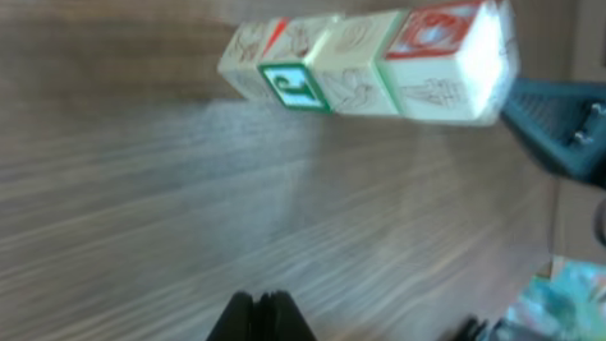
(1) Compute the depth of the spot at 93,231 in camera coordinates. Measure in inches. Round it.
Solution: 7
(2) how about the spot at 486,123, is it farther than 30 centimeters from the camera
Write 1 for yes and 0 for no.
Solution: 1
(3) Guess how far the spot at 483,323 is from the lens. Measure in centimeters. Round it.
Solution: 57
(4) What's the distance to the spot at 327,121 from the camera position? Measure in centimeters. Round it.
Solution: 27
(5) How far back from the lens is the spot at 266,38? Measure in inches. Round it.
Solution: 7
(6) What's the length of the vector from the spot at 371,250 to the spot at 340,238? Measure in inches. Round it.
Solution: 2
